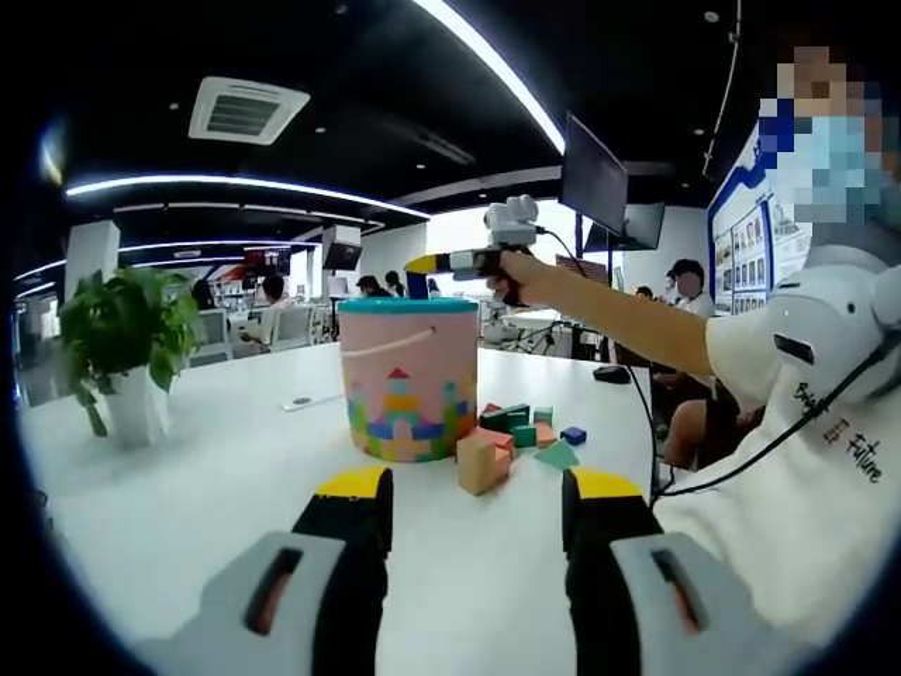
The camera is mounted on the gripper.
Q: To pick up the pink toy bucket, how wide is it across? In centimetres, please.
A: 17.2 cm
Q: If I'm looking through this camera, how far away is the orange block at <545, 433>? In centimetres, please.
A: 40.7 cm
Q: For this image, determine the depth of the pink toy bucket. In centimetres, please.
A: 32.9 cm
